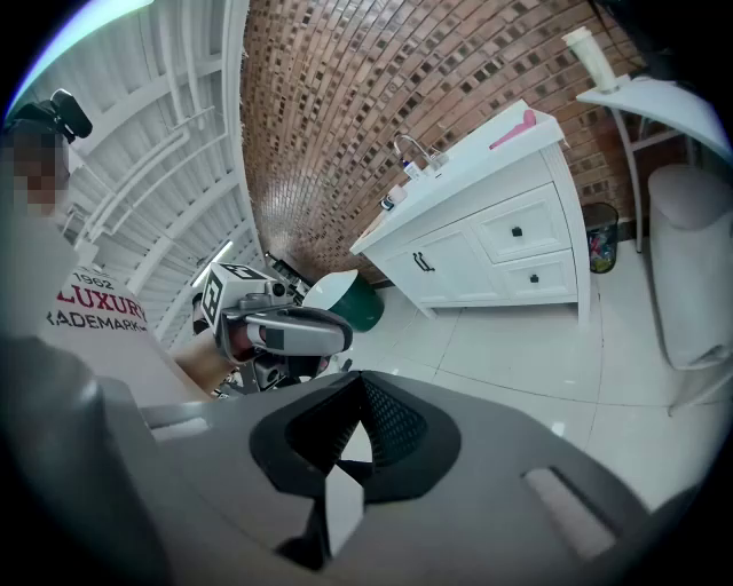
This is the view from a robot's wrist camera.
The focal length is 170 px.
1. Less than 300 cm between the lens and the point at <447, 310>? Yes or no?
yes
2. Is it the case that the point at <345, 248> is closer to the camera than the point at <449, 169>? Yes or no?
no
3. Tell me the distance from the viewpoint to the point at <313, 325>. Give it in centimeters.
14.9 cm
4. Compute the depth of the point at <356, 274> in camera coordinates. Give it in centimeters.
177.5 cm
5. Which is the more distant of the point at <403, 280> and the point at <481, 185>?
the point at <403, 280>
